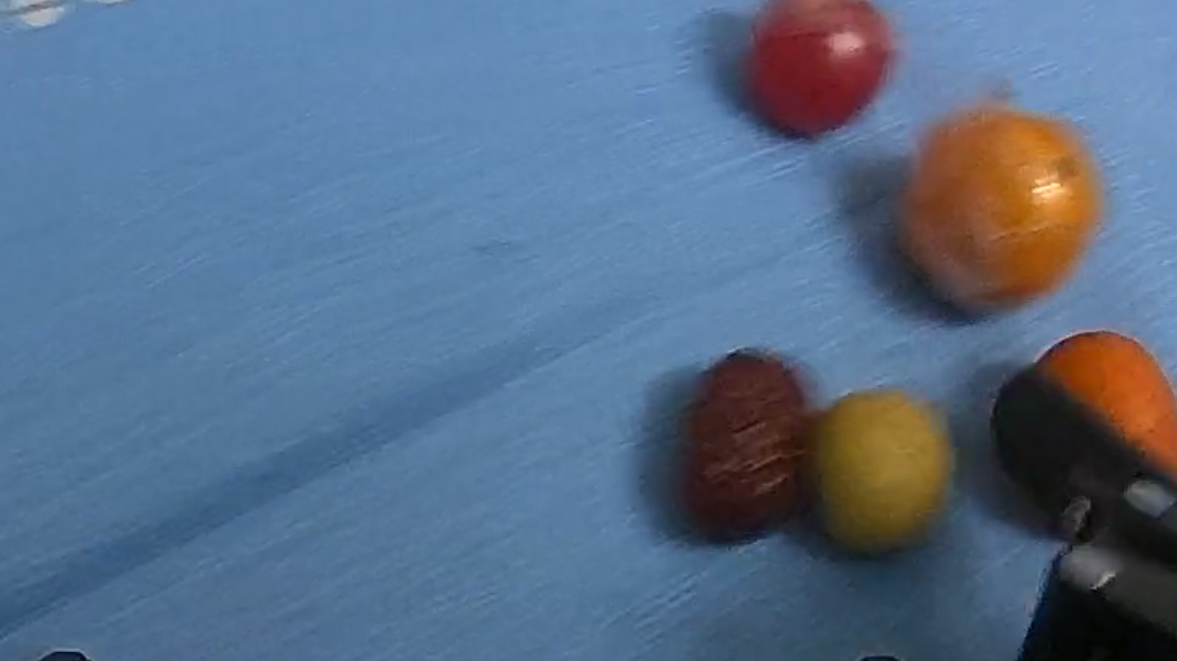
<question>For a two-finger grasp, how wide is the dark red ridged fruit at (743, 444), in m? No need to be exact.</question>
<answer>0.02</answer>
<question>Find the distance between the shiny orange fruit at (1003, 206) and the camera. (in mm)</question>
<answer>187</answer>
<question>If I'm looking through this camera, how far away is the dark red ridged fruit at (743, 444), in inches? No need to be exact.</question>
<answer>7</answer>
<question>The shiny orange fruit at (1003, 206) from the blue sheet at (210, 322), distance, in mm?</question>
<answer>142</answer>
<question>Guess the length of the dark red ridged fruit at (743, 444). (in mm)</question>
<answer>33</answer>
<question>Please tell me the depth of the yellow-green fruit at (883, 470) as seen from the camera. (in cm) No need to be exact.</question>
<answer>17</answer>
